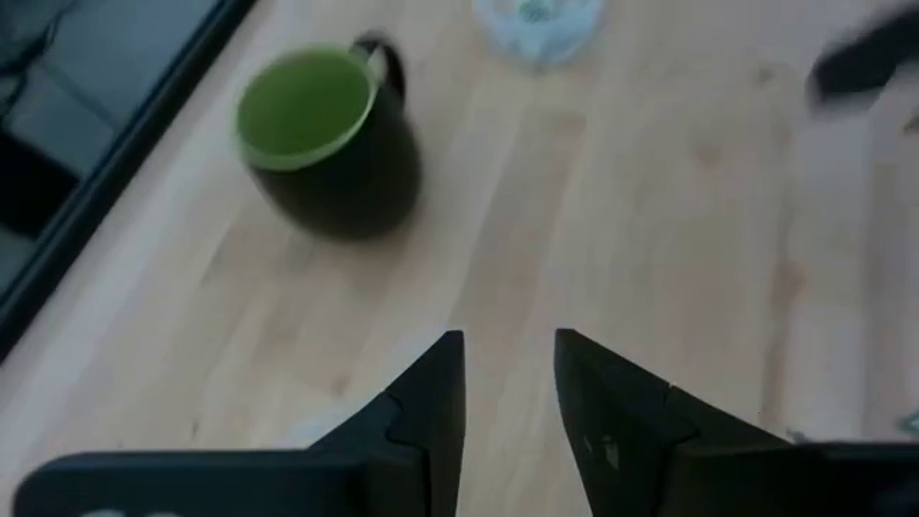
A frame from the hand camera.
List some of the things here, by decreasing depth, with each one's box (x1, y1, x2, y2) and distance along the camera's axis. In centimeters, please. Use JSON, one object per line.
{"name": "black object", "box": [0, 0, 256, 359], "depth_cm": 35.6}
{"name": "black and green mug", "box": [237, 33, 421, 238], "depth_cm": 28.9}
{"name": "black object", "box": [254, 33, 421, 240], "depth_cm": 26.3}

